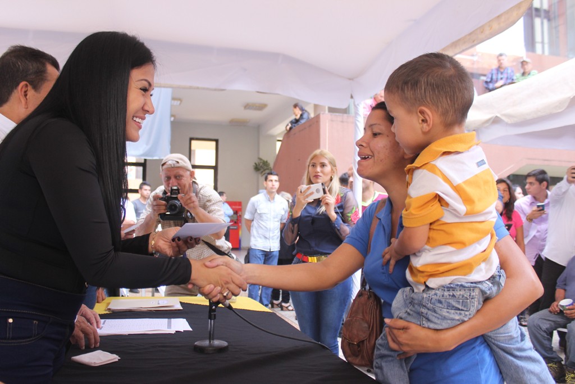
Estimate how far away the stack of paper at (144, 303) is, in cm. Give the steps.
Edge pixels: (108, 305), (180, 303)
Real size: about 37.1 cm
Size in pixels = sqrt((180 - 108)^2 + (305 - 303)^2) = 72 px
Focal length: about 450 px
Depth = focal length * real size / size in pixels = 450 * 37.1 / 72 = 231.9 cm
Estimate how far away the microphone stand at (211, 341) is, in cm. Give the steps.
Edge pixels: (218, 303), (200, 352)
Real size: about 18.5 cm
Size in pixels = sqrt((218 - 200)^2 + (352 - 303)^2) = 52 px
Depth = focal length * real size / size in pixels = 450 * 18.5 / 52 = 160.1 cm
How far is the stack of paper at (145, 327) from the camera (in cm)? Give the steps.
Edge pixels: (98, 330), (190, 327)
Real size: about 38.9 cm
Size in pixels = sqrt((190 - 98)^2 + (330 - 327)^2) = 92 px
Depth = focal length * real size / size in pixels = 450 * 38.9 / 92 = 190.3 cm
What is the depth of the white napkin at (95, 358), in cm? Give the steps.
Edge pixels: (71, 359), (119, 357)
Real size: about 15.5 cm
Size in pixels = sqrt((119 - 71)^2 + (359 - 357)^2) = 48 px
Depth = focal length * real size / size in pixels = 450 * 15.5 / 48 = 145.3 cm
